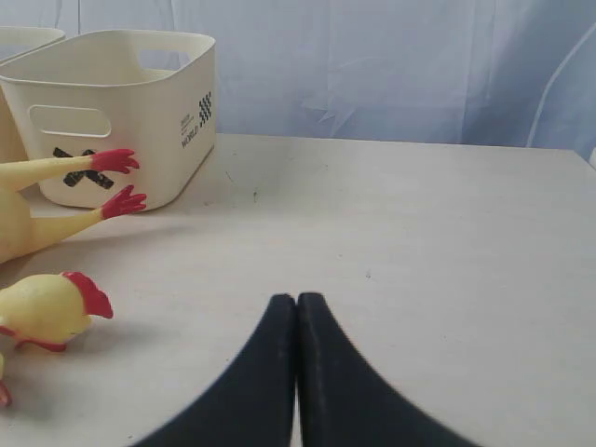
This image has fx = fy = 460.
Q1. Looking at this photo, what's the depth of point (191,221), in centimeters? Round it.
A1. Approx. 48 cm

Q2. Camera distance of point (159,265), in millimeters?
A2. Approx. 417 mm

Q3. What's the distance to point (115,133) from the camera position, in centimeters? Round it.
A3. Approx. 43 cm

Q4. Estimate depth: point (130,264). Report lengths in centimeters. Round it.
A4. Approx. 42 cm

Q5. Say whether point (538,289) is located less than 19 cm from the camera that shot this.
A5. No

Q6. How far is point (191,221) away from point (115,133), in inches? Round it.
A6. Approx. 4 in

